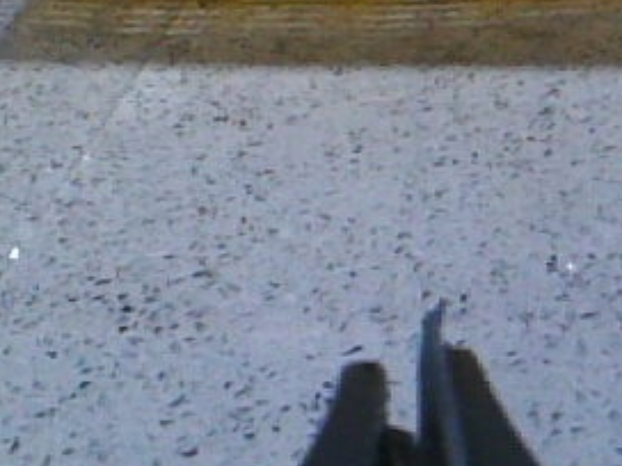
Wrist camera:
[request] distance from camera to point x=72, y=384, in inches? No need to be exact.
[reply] About 8in
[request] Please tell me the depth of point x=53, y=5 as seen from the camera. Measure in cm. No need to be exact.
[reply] About 34cm
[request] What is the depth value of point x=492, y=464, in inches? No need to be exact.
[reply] About 4in
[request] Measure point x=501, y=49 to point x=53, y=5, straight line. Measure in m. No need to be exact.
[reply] About 0.14m
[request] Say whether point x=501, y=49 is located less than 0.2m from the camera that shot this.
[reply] Nope
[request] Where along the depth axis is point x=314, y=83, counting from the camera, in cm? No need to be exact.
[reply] About 29cm
